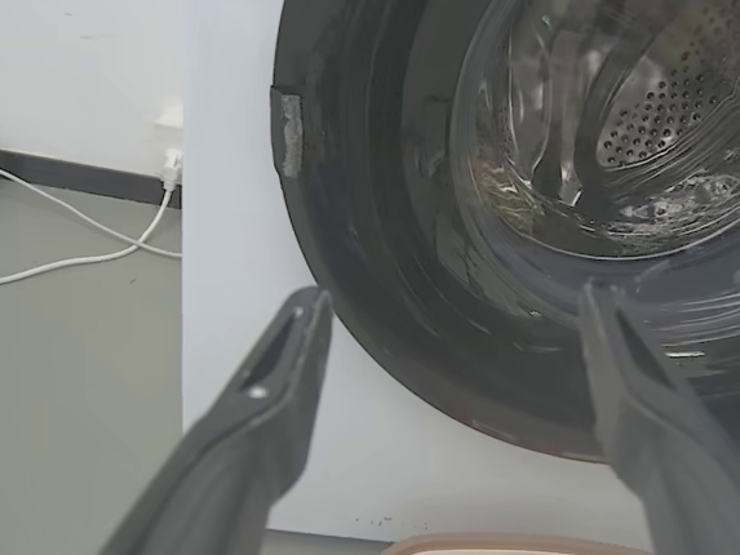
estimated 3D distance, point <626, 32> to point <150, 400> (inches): 25.9
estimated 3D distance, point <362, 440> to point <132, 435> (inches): 12.9
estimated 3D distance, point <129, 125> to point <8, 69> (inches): 7.5
